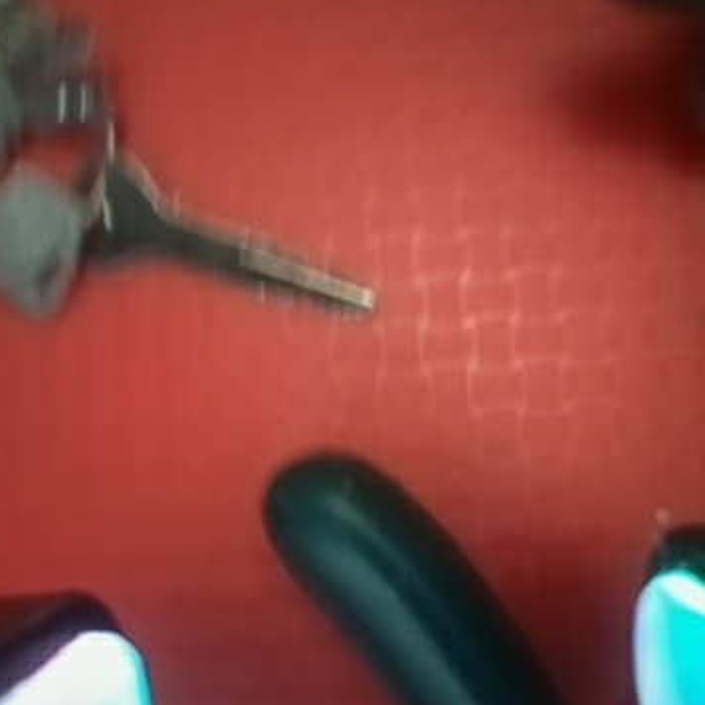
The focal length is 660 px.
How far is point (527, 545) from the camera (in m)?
0.114
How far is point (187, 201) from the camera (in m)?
0.120
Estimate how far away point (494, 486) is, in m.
0.115
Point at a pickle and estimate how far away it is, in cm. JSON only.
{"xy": [430, 652], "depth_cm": 9.6}
